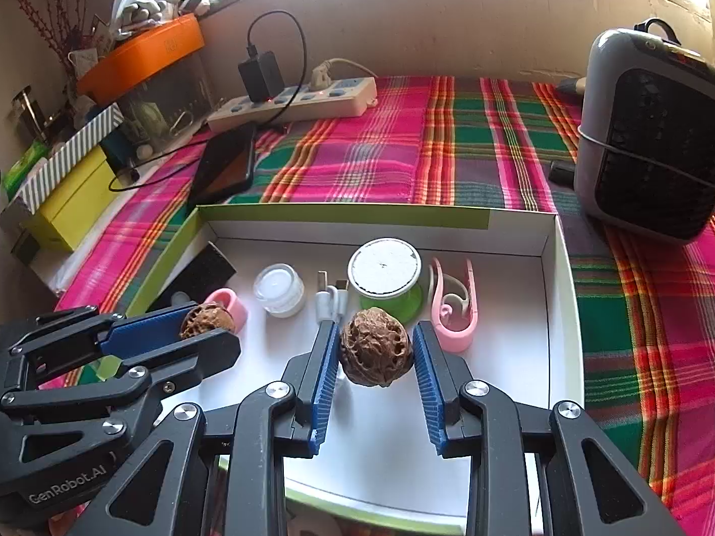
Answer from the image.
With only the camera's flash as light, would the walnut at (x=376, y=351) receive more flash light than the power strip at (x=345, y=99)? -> Yes
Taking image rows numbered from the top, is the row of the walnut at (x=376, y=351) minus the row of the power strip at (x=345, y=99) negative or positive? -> Positive
